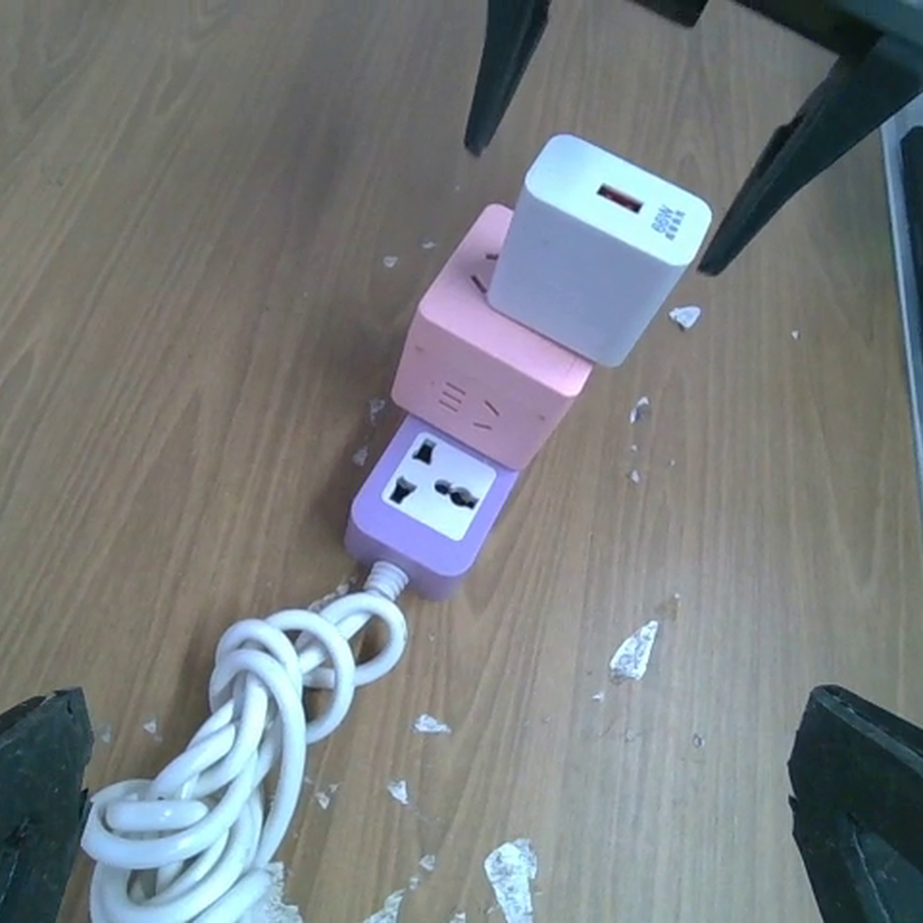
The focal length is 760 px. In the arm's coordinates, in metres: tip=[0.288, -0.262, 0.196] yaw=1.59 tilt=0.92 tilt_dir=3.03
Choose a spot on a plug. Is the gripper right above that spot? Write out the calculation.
Plug: at (608, 250)
Spot straight below the gripper: (350, 809)
Gap right in the picture ≈ 0.057 m
Gap up in the picture ≈ 0.130 m
Picture right, in the arm's axes = (cos(yaw), sin(yaw)) = (cos(1.59), sin(1.59)) = (-0.019, 1.000)
Picture up, in the arm's axes = (-sin(yaw), cos(yaw)) = (-1.000, -0.019)
Move = gap right × picture right + gap up × picture up = 0.057 × (-0.019, 1.000) + 0.130 × (-1.000, -0.019) = (-0.131, 0.055) m
Goal = tip + move = (0.288, -0.262) + (-0.131, 0.055) = (0.157, -0.207) m
Length of the move = √((-0.131)² + 0.055²) = 0.142 m
Lined up (within 0.02 m)? 0.142 ≥ 0.02, so no
